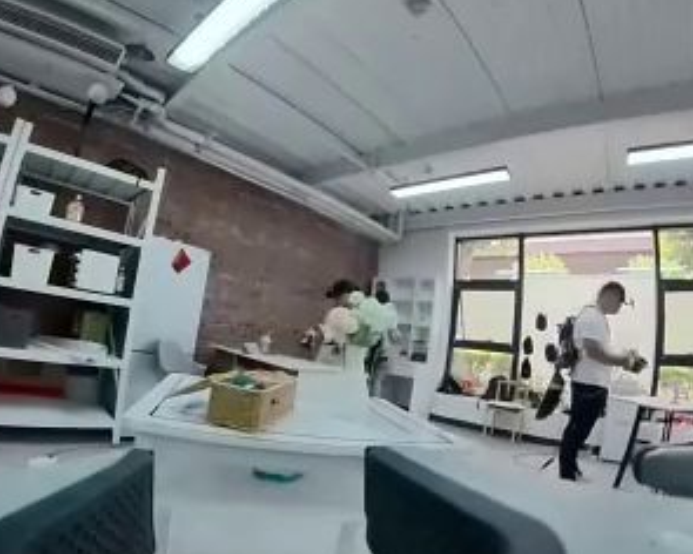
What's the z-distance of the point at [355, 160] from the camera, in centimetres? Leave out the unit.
348.0
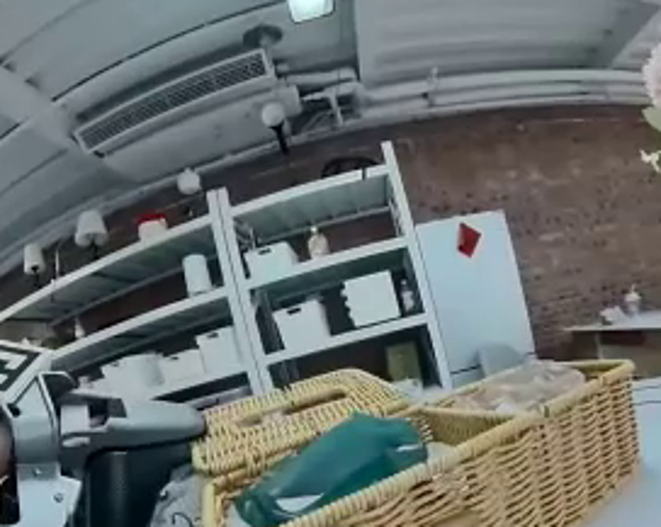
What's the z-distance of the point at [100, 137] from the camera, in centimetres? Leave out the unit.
231.8
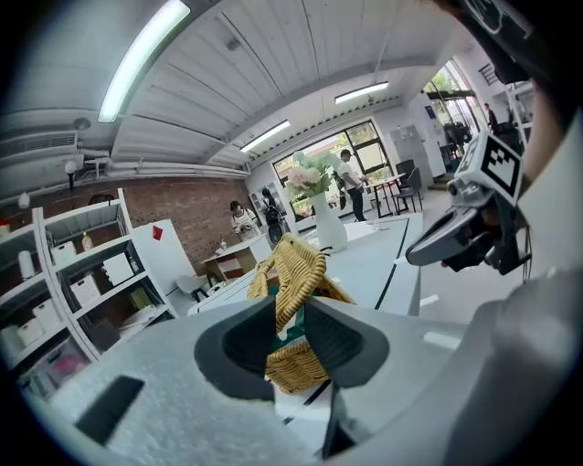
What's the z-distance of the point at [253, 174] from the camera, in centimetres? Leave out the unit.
438.1
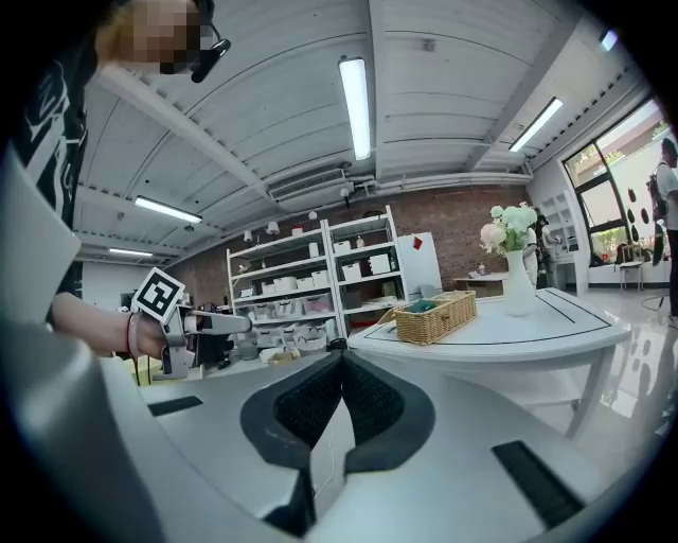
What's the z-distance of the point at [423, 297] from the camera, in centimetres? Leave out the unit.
191.0
